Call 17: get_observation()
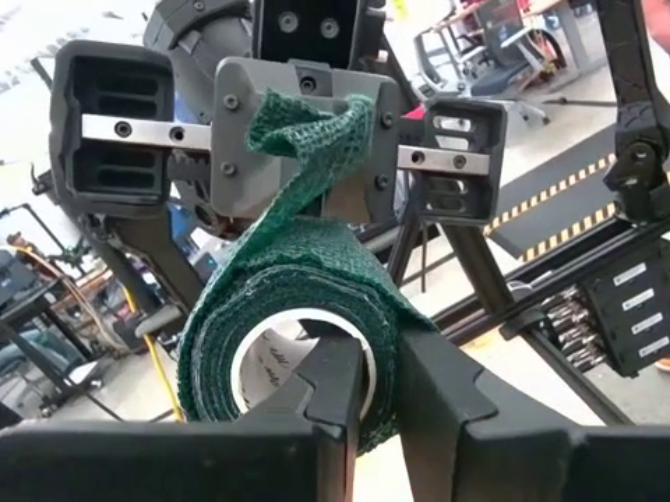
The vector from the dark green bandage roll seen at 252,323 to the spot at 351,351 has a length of 3 centimeters.
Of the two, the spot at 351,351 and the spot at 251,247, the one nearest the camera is the spot at 351,351.
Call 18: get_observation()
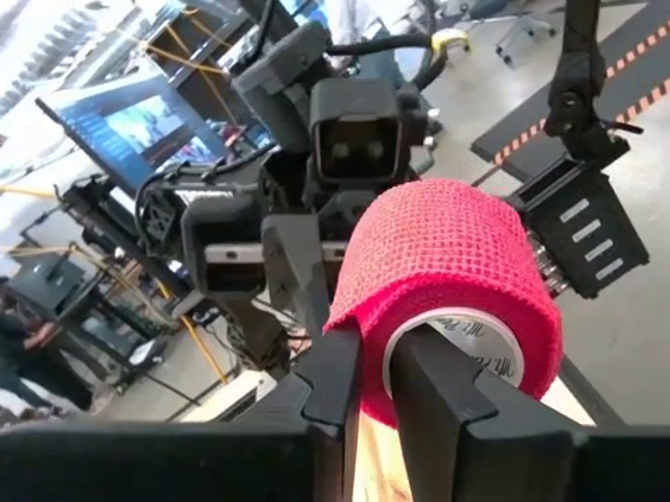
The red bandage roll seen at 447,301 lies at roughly 9 centimeters from the camera.
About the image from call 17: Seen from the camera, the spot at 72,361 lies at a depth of 416 centimeters.
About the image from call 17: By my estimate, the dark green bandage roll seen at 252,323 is 10 centimeters from the camera.
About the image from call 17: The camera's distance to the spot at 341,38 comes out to 21 centimeters.
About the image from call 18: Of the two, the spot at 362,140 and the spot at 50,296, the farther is the spot at 50,296.
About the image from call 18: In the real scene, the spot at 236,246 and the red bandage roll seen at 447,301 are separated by 18 centimeters, point to point.
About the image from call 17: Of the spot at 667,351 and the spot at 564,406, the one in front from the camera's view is the spot at 564,406.
